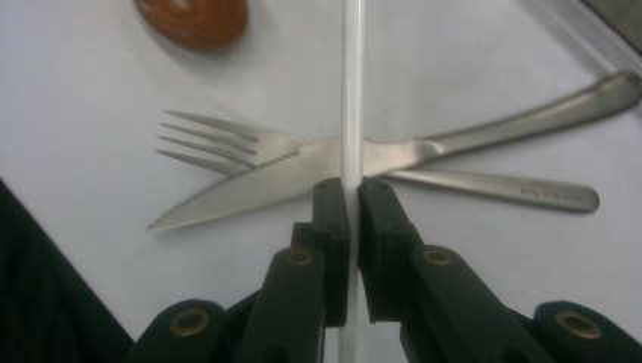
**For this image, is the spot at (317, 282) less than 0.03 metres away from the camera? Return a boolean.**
False

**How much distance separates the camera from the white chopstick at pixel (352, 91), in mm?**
83 millimetres.

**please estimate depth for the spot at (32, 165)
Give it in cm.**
14.8 centimetres.

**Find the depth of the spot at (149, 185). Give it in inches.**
5.8 inches.

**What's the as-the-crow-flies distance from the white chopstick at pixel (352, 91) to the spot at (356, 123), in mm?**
8 millimetres.

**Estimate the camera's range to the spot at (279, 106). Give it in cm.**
15.3 centimetres.

